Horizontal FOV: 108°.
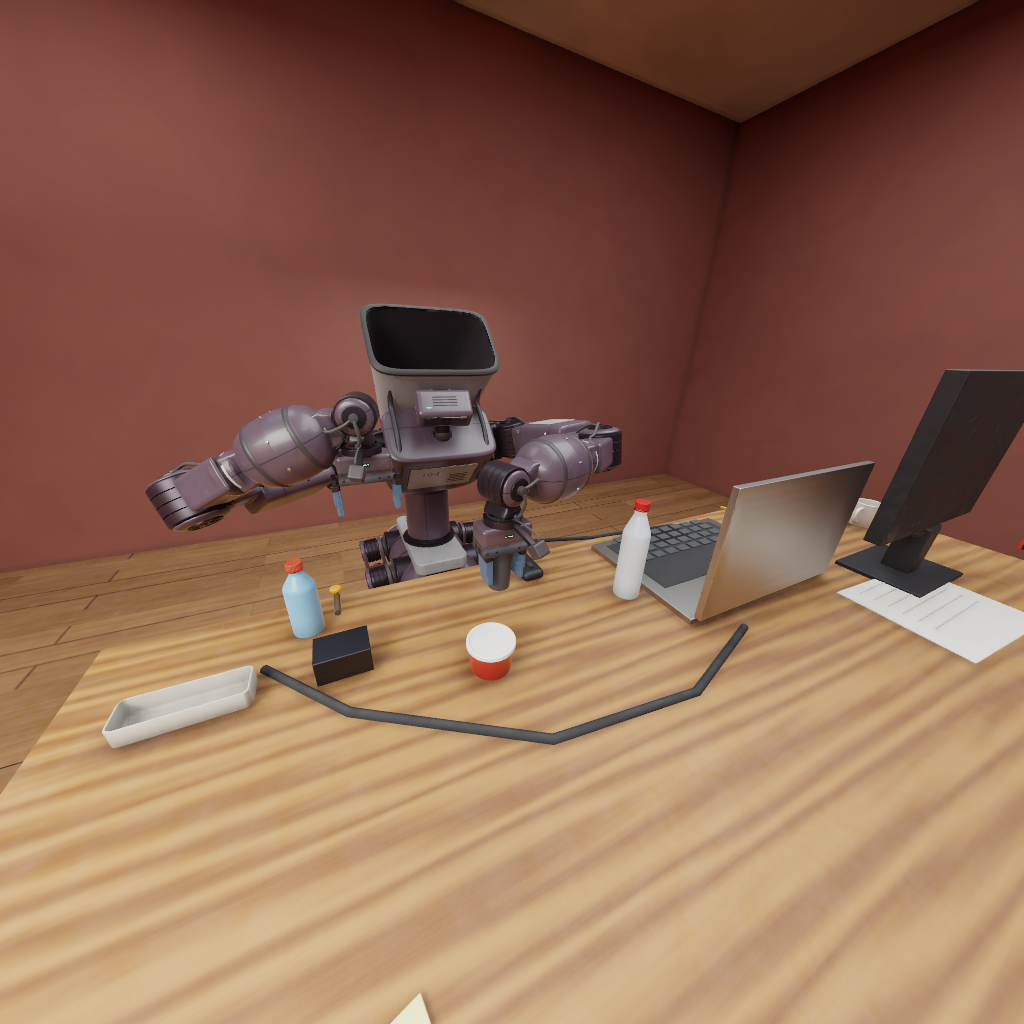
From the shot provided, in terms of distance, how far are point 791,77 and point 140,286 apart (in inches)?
167.78

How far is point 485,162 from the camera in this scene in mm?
2353

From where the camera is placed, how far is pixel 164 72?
1.694m

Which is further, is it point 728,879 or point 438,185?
point 438,185

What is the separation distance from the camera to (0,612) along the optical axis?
1.819 metres

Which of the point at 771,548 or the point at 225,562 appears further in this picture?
the point at 225,562

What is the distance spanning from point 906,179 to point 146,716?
4.122m

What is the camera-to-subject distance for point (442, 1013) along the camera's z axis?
0.321 meters

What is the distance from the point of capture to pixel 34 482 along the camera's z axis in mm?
2028

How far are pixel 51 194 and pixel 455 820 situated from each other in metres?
3.028

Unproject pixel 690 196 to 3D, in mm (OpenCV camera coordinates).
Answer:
(1487, -2628, 3048)

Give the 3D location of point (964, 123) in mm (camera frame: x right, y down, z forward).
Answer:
(2482, -2131, 2008)

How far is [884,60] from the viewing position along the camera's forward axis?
2235 mm

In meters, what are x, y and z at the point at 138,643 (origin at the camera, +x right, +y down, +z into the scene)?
(-0.707, 0.249, 0.693)

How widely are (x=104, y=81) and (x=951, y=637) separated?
3614mm

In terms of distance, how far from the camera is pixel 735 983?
341 mm

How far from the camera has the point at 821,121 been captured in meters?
2.539

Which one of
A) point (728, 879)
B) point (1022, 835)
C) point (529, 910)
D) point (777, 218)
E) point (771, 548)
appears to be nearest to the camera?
point (529, 910)

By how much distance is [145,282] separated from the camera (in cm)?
192.0

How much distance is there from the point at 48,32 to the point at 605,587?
10.332 ft

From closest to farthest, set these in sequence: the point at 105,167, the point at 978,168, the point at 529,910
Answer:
1. the point at 529,910
2. the point at 105,167
3. the point at 978,168

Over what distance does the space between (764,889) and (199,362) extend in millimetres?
3006
